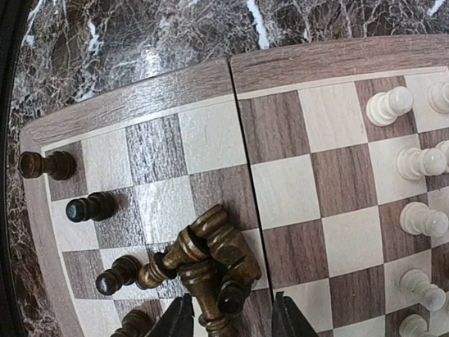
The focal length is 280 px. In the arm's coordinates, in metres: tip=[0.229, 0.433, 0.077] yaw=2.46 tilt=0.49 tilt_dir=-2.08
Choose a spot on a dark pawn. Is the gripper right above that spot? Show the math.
Dark pawn: pixel (97, 207)
Spot straight below the gripper: (235, 298)
Gap right in the image ≈ -0.069 m
Gap up in the image ≈ 0.034 m
Image right, in the arm's axes = (cos(yaw), sin(yaw)) = (cos(2.46), sin(2.46)) = (-0.777, 0.630)
Image up, in the arm's axes = (-sin(yaw), cos(yaw)) = (-0.630, -0.777)
Move = gap right × image right + gap up × image up = -0.069 × (-0.777, 0.630) + 0.034 × (-0.630, -0.777) = (0.032, -0.070) m
New position = tip + move = (0.229, 0.433) + (0.032, -0.070) = (0.261, 0.363) m
Length of the move = √(0.032² + (-0.070)²) = 0.077 m
Lined up (within 0.02 m)? 0.077 ≥ 0.02, so no
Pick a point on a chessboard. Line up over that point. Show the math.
Chessboard: pixel (264, 134)
Spot straight below the gripper: (235, 298)
Gap right in the image ≈ 0.011 m
Gap up in the image ≈ 0.068 m
Image right, in the arm's axes = (cos(yaw), sin(yaw)) = (cos(2.46), sin(2.46)) = (-0.777, 0.630)
Image up, in the arm's axes = (-sin(yaw), cos(yaw)) = (-0.630, -0.777)
Move = gap right × image right + gap up × image up = 0.011 × (-0.777, 0.630) + 0.068 × (-0.630, -0.777) = (-0.051, -0.046) m
New position = tip + move = (0.229, 0.433) + (-0.051, -0.046) = (0.178, 0.387) m
Length of the move = √((-0.051)² + (-0.046)²) = 0.069 m
Already lined up (within 0.02 m)? 0.069 ≥ 0.02, so no
